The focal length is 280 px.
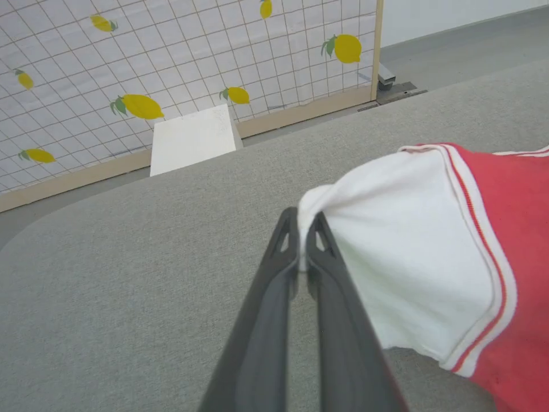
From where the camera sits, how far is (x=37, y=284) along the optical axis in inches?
11.94

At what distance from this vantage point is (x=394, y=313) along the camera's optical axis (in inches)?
5.32

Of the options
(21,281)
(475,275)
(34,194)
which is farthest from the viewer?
(34,194)

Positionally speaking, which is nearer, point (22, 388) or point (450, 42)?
point (22, 388)

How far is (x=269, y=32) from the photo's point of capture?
67.4 cm

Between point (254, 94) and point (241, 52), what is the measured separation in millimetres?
125

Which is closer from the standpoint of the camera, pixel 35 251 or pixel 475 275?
pixel 475 275

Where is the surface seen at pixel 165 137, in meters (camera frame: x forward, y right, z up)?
(0.764, -0.295, 0.187)

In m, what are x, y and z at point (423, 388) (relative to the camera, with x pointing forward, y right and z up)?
(0.178, 0.098, -0.121)

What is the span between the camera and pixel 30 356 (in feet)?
0.840

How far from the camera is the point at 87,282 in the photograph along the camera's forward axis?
0.938 feet

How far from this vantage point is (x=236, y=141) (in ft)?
2.429

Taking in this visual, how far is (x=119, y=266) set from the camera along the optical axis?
0.287m

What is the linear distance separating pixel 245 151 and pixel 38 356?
0.952 ft

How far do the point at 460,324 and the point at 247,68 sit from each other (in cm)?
75.8

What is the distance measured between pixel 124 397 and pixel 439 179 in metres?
0.265

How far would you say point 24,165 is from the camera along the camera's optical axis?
811mm

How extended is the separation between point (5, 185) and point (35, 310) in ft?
2.683

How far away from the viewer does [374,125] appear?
1.100 feet

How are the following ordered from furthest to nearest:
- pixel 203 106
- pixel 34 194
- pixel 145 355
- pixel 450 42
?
pixel 450 42
pixel 34 194
pixel 203 106
pixel 145 355

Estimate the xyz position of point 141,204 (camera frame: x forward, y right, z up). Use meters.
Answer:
(0.339, -0.157, 0.002)

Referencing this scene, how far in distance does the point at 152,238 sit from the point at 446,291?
269mm

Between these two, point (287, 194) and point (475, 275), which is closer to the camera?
point (475, 275)
